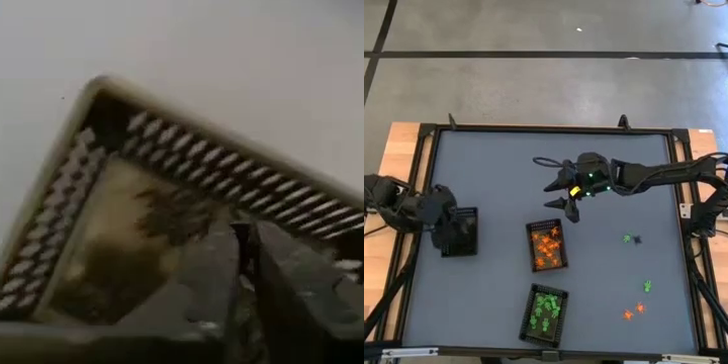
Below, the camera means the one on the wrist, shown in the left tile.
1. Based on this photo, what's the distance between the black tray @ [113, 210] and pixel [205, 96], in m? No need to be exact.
0.08 m.
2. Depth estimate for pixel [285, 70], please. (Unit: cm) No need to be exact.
23 cm.
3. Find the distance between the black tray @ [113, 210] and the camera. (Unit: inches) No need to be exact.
8 in.
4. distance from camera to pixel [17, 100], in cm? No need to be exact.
20 cm.
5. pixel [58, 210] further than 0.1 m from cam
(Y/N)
Y.
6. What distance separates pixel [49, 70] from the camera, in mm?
209 mm.
